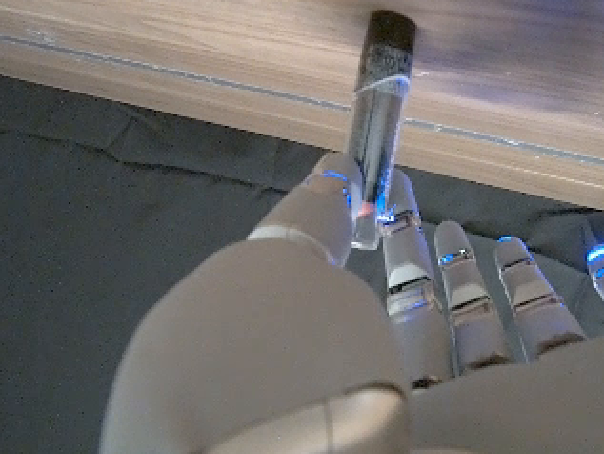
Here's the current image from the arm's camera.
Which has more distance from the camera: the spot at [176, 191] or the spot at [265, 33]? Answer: I'd go with the spot at [176, 191].
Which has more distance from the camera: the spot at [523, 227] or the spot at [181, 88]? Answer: I'd go with the spot at [523, 227].
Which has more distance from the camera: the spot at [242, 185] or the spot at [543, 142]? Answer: I'd go with the spot at [242, 185].
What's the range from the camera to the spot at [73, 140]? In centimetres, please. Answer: Looks like 82.3 centimetres.
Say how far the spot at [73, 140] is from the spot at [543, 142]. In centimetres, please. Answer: approx 78.8 centimetres
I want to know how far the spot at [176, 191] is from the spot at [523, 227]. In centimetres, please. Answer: It comes to 56.6 centimetres.
